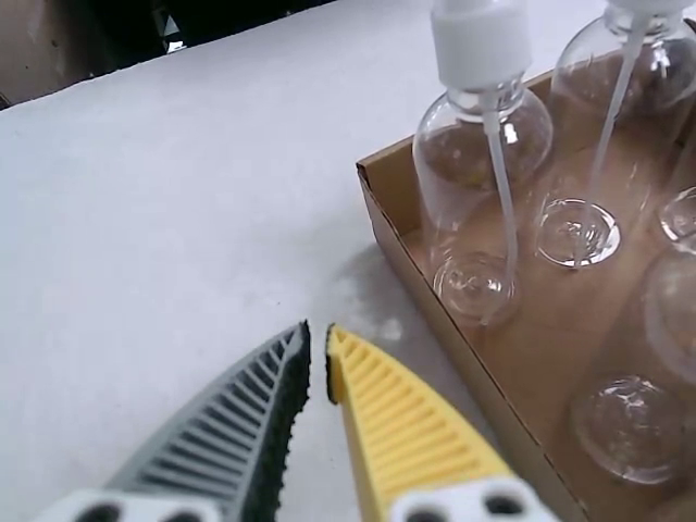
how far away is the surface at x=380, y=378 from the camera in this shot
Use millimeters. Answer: About 114 millimeters
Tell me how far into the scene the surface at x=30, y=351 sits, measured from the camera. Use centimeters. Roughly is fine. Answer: About 24 centimeters
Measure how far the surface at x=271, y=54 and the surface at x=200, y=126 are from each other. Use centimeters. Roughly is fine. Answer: About 8 centimeters
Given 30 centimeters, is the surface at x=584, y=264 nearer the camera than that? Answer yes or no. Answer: Yes
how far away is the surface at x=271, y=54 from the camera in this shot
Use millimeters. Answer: About 367 millimeters
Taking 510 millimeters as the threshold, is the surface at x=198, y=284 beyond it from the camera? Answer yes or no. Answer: No
